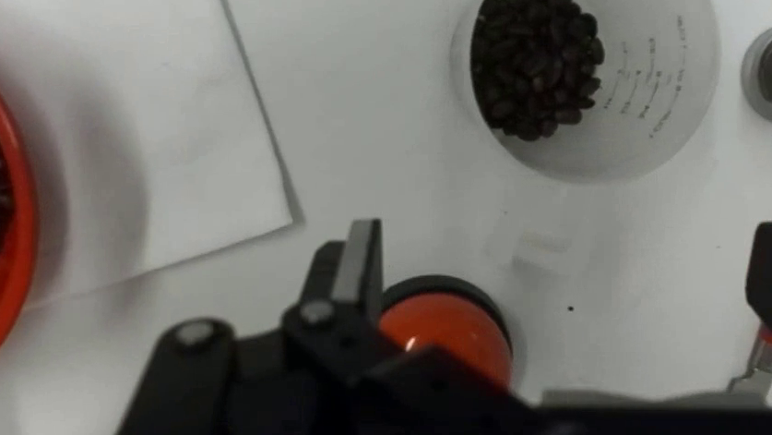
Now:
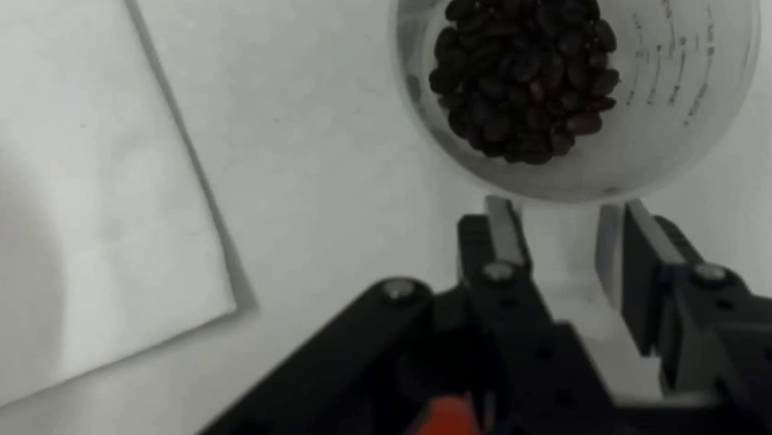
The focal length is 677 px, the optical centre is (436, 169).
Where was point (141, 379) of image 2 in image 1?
[206, 273]
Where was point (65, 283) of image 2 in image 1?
[148, 195]
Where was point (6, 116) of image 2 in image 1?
[100, 52]
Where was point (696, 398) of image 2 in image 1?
on the gripper
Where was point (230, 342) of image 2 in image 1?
[280, 248]
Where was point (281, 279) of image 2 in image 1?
[325, 201]
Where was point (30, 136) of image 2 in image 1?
[121, 70]
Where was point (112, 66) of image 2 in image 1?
[194, 16]
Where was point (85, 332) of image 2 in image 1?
[163, 234]
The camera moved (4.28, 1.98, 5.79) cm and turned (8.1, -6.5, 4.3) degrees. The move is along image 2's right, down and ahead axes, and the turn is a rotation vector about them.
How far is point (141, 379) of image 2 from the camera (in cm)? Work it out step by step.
Match in image 1: (206, 273)
Lens distortion: small
Without the rotation = (206, 273) rotated by (-8.1, 6.5, -4.3) degrees = (295, 383)
Disparity in x = 295 − 141 = 154 px
Pixels from centre = 295 − 436 = -141 px
Depth = (focal length × move right − pixels from centre × move ahead) / disparity = (677 × 4.28 − (-141) × 5.79) / 154 = (2897.56 − (-816.39)) / 154 = 3713.95 / 154 = 24.1 cm
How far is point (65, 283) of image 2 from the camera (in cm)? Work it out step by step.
Match in image 1: (148, 195)
Lens distortion: small
Without the rotation = (148, 195) rotated by (-8.1, 6.5, -4.3) degrees = (237, 307)
Disparity in x = 237 − 65 = 172 px
Pixels from centre = 237 − 436 = -199 px
Depth = (focal length × move right − pixels from centre × move ahead) / disparity = (677 × 4.28 − (-199) × 5.79) / 172 = (2897.56 − (-1152.21)) / 172 = 4049.77 / 172 = 23.5 cm
